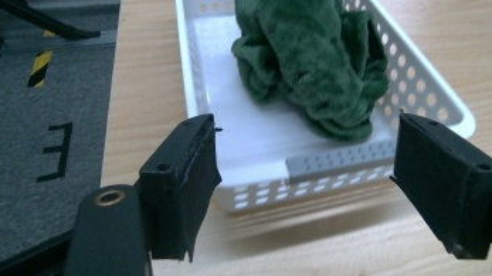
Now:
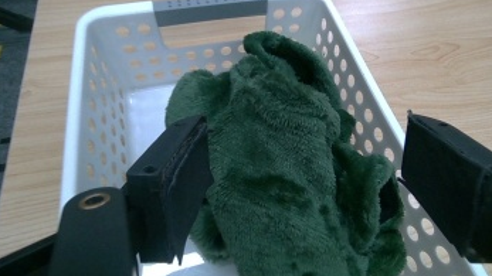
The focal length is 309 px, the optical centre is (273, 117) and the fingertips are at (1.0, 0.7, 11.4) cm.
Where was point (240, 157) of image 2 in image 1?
[283, 5]
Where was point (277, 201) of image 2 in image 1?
[306, 26]
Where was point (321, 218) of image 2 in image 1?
[332, 43]
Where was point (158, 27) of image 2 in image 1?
out of view
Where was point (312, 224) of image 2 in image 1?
[327, 42]
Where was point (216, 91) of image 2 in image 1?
out of view
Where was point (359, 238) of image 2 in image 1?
[356, 58]
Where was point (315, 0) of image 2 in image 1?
out of view
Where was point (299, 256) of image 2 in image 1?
[320, 58]
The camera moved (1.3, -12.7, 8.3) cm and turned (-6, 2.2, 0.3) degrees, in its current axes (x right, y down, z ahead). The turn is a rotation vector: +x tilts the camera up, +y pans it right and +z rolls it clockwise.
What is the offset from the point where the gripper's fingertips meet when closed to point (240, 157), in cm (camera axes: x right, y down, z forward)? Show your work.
Match in image 1: (283, 5)
Lens distortion: small
With the camera's turn undone = (283, 5) rotated by (6, -2.2, -0.3) degrees = (271, -33)
Disparity in y = -33 − 157 = -190 px
Pixels from centre = -33 − 117 = -150 px
Depth = (focal length × move down − pixels from centre × move ahead) ÷ disparity = (309 × (-12.7) − (-150) × 8.3) ÷ (-190) = (-3924.3 − (-1245)) ÷ (-190) = -2679.3 ÷ (-190) = 14.1 cm
Right of the camera = (x − centre x) × depth ÷ focal length = (240 − 273) × 14.1 ÷ 309 = -1.5 cm
Down from the camera = (y − centre y) × depth ÷ focal length = (157 − 117) × 14.1 ÷ 309 = 1.8 cm
From the fingertips = (right, down, depth) − fingertips = (-1.5, 1.8, 14.1) − (1.0, 0.7, 11.4) = (-2.5, 1.1, 2.7) cm
Between the fingers? no
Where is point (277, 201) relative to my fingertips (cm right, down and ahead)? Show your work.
Match in image 1: (306, 26)
Lens distortion: small
With the camera's turn undone = (306, 26) rotated by (6, -2.2, -0.3) degrees = (294, -10)
Disparity in y = -10 − 201 = -211 px
Pixels from centre = -10 − 117 = -127 px
Depth = (focal length × move down − pixels from centre × move ahead) ÷ disparity = (309 × (-12.7) − (-127) × 8.3) ÷ (-211) = (-3924.3 − (-1054.1)) ÷ (-211) = -2870.2 ÷ (-211) = 13.6 cm
Right of the camera = (x − centre x) × depth ÷ focal length = (277 − 273) × 13.6 ÷ 309 = 0.2 cm
Down from the camera = (y − centre y) × depth ÷ focal length = (201 − 117) × 13.6 ÷ 309 = 3.7 cm
From the fingertips = (right, down, depth) − fingertips = (0.2, 3.7, 13.6) − (1.0, 0.7, 11.4) = (-0.8, 3.0, 2.2) cm
Between the fingers? no
